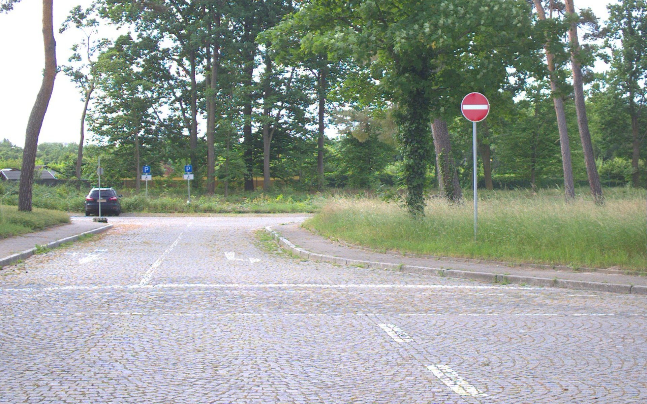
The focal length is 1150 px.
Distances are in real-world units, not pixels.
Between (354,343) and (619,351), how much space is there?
8.13 ft

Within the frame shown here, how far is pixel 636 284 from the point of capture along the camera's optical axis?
58.5 feet

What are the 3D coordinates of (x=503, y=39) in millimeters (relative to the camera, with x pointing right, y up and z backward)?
(4238, 3670, -26903)

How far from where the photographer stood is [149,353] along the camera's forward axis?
10.4 meters

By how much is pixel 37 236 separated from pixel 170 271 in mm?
12216

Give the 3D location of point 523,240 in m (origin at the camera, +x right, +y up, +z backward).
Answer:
(3.85, -0.81, -22.06)

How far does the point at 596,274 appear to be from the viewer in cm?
1930

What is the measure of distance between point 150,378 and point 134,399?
3.00 feet

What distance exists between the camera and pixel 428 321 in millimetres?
13038

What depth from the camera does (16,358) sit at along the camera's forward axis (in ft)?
32.7

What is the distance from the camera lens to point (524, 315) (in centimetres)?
1382

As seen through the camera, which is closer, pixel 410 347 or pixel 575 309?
pixel 410 347

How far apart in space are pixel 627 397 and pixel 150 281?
37.2 feet

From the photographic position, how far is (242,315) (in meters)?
13.5

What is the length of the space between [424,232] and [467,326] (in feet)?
42.6

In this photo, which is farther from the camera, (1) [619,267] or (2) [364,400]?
(1) [619,267]

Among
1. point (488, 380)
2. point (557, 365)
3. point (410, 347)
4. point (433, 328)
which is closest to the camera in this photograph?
point (488, 380)

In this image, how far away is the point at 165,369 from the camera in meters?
9.46

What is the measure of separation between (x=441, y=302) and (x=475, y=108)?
8.58 metres

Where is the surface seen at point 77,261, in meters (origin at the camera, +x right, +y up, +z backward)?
(-4.94, -1.28, -23.34)

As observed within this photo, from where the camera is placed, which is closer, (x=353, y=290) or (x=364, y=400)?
(x=364, y=400)

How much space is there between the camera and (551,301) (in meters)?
15.9

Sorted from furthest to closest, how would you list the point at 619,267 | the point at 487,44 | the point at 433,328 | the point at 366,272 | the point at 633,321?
the point at 487,44, the point at 366,272, the point at 619,267, the point at 633,321, the point at 433,328
